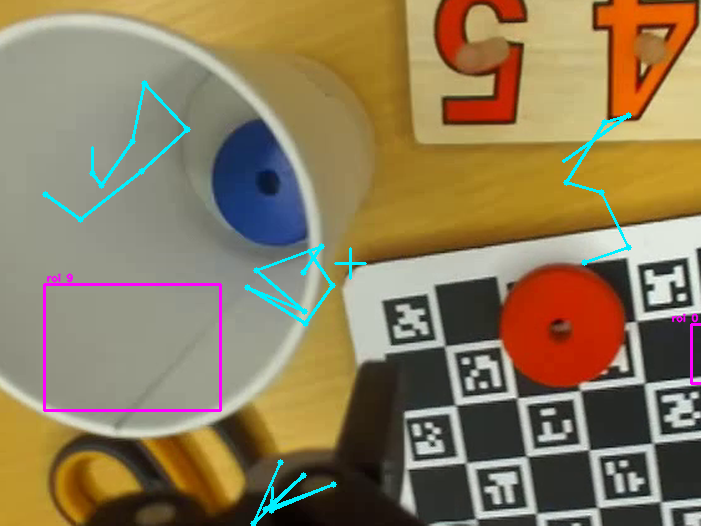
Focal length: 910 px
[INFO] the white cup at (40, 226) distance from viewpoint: 217mm
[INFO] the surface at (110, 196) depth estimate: 248mm
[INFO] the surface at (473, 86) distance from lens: 259mm
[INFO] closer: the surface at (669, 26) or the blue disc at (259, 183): the surface at (669, 26)
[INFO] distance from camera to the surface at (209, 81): 284mm
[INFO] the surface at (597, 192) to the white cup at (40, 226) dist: 152mm
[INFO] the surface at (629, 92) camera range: 247mm
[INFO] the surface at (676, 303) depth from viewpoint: 264mm
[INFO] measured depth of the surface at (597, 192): 268mm
